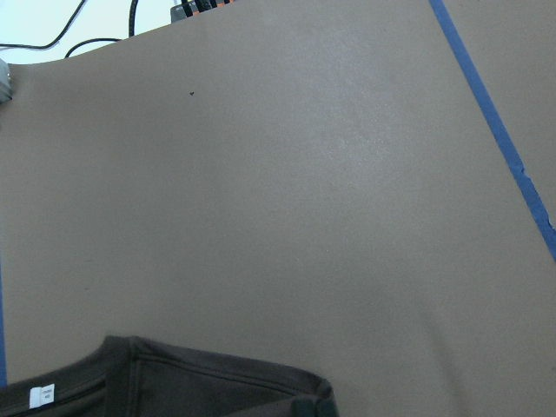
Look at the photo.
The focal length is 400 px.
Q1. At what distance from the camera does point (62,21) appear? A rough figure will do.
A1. 53cm

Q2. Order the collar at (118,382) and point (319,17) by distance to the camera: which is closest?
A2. the collar at (118,382)

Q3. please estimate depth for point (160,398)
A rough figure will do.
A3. 27cm

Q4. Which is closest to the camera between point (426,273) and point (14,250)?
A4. point (426,273)

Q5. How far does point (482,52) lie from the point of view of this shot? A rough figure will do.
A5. 32cm

